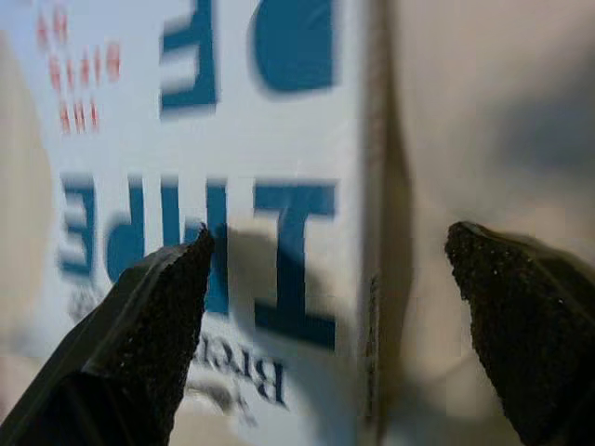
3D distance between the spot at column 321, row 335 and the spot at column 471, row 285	4 cm.
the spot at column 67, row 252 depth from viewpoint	16 cm.
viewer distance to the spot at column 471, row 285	9 cm.
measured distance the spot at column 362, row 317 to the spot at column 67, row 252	14 cm.
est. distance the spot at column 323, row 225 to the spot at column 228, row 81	5 cm.
